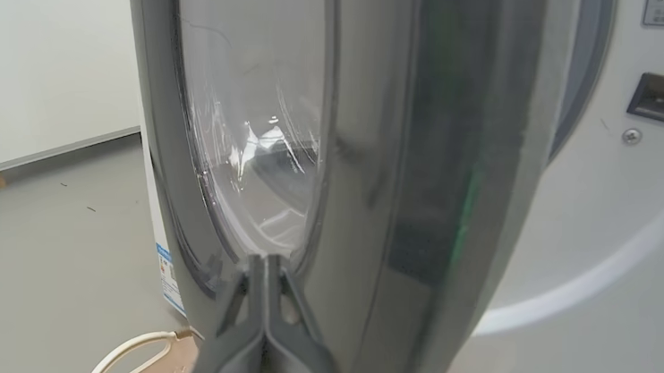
Q1. Tell me how far into the scene the spot at (583, 178) sits, measured from the camera.
1) 56 cm 2) 13 cm 3) 7 cm 4) 27 cm
A1. 4) 27 cm

Q2. Depth reading at the spot at (628, 308)?
1) 55 cm 2) 27 cm
A2. 2) 27 cm

Q3. Range to the spot at (648, 289)?
1) 118 cm 2) 56 cm 3) 12 cm 4) 26 cm
A3. 4) 26 cm

Q4. Give the depth of the spot at (574, 231) relative to the camera.
1) 28 cm 2) 15 cm
A4. 1) 28 cm

Q5. What's the range from the camera to the spot at (607, 264)?
1) 17 cm 2) 27 cm
A5. 2) 27 cm

